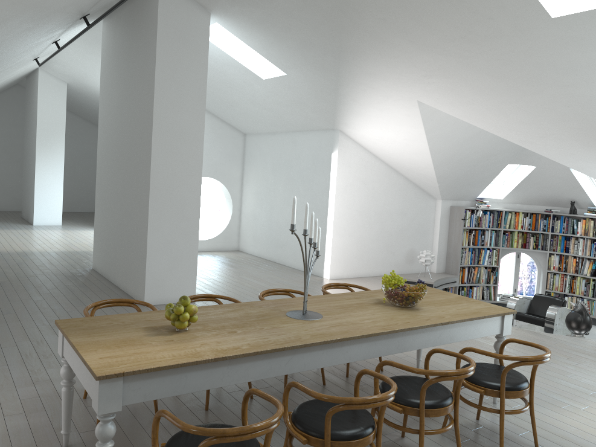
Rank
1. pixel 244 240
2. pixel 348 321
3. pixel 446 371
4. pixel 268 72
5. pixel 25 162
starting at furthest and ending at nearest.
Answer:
pixel 25 162, pixel 244 240, pixel 268 72, pixel 348 321, pixel 446 371

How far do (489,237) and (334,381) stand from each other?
718cm

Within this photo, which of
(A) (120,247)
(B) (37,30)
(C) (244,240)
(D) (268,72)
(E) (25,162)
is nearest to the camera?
(B) (37,30)

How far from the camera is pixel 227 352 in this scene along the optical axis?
9.77 ft

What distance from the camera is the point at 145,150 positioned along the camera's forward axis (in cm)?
689

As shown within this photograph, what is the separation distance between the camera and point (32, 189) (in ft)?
47.0

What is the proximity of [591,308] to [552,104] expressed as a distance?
619 centimetres

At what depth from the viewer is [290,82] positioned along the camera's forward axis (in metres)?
8.07

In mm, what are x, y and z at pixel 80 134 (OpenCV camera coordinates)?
(-7518, -3081, 18412)

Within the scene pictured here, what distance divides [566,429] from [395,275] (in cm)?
171

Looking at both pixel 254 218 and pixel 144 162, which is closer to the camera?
pixel 144 162

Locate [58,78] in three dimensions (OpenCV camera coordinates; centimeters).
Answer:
(-633, -385, 1405)

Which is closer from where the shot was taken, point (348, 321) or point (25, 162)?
point (348, 321)

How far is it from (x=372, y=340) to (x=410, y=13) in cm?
334

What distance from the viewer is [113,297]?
7.20 meters

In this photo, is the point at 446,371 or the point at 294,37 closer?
the point at 446,371

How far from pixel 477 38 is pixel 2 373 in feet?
17.2

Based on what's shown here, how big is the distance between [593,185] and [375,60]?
6.22 metres

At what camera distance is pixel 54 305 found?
260 inches

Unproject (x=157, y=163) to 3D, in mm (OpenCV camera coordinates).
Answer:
(-1777, -762, 6764)

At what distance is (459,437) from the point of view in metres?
3.43

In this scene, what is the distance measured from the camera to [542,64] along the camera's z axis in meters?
5.16

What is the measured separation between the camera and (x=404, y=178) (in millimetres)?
10187
